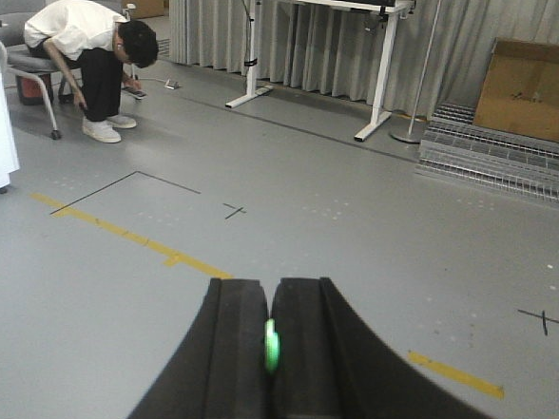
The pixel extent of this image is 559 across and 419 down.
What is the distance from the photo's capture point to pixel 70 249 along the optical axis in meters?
1.841

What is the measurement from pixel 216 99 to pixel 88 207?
5.683ft

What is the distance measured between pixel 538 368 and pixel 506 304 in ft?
0.963

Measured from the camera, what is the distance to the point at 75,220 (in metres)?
2.010

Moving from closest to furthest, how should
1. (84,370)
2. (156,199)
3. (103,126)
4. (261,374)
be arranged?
(261,374) < (84,370) < (156,199) < (103,126)

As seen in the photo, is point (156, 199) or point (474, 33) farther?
point (474, 33)

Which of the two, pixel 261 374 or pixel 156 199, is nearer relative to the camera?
pixel 261 374

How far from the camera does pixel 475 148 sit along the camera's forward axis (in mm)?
2779

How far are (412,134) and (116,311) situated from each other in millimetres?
2333

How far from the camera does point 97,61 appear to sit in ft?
8.288

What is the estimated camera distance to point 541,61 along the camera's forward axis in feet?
8.469

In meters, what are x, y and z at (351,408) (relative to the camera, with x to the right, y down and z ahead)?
(0.012, 0.034, 0.083)

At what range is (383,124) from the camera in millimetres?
3358

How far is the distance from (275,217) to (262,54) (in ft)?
7.327

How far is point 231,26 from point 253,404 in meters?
4.246

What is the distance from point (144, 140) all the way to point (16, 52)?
852 mm

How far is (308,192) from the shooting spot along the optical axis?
2.399 m

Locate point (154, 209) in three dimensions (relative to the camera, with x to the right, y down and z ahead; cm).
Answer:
(-57.2, -0.1, 213.5)

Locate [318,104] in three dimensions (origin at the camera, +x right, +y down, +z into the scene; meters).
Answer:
(0.300, -0.819, 3.634)

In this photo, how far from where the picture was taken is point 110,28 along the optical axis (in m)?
2.498

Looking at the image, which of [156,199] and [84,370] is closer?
[84,370]

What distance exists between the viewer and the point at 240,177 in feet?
8.172

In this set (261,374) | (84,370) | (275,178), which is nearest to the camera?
(261,374)
